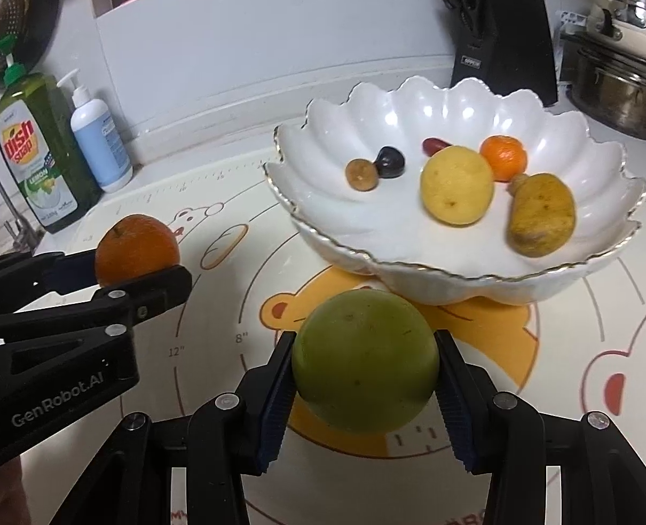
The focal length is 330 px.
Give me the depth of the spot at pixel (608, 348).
Looks like 5.6 inches.
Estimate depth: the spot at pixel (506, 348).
That's 6.5 inches.
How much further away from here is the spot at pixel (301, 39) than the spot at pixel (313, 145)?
It's 4.3 inches farther away.
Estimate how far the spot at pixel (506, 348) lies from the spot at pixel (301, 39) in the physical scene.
Straight line: 17.5 inches.
